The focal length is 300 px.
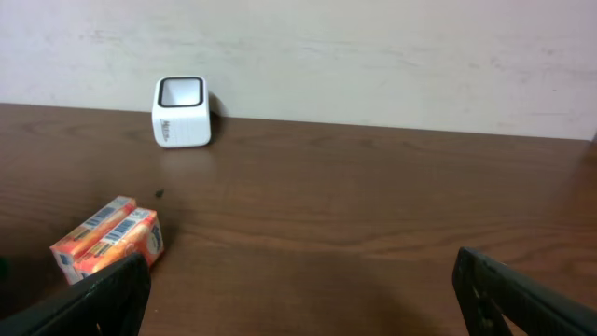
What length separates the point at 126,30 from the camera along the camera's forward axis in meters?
0.544

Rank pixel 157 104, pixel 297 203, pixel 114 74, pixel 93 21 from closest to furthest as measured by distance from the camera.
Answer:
pixel 297 203 < pixel 157 104 < pixel 93 21 < pixel 114 74

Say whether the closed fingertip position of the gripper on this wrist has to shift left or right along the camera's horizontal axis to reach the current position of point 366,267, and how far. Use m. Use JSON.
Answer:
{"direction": "right", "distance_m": 0.071}

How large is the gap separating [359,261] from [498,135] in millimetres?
476

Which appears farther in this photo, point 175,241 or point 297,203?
point 297,203

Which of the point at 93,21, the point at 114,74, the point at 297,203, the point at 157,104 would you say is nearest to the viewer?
the point at 297,203

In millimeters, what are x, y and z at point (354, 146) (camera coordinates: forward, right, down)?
(535, 103, -36)

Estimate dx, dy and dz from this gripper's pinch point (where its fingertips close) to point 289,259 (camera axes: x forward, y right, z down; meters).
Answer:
(0.213, -0.006, 0.059)

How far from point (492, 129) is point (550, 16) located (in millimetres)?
206

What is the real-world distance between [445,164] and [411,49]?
0.701 feet

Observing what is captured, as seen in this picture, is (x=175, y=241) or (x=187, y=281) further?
(x=175, y=241)

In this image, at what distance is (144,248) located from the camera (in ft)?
0.886

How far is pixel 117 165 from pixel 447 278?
0.454 metres

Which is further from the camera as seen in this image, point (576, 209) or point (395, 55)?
point (395, 55)

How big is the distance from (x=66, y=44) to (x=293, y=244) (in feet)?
1.908

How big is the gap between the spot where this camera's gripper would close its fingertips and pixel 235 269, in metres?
0.218

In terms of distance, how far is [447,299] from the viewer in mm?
275

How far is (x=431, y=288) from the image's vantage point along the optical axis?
0.933 feet

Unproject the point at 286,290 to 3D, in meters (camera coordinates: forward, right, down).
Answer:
(0.277, -0.008, 0.113)

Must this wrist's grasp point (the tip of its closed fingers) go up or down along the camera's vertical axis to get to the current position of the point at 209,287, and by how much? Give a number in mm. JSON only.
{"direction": "down", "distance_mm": 76}

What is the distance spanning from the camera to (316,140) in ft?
1.795

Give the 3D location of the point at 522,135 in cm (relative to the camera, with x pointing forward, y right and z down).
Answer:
(60.7, 46.0, -6.3)

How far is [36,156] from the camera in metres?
0.457

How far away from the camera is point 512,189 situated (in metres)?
0.437

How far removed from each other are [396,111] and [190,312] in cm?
50.4

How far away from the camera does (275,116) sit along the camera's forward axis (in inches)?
24.24

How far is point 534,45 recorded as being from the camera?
0.524m
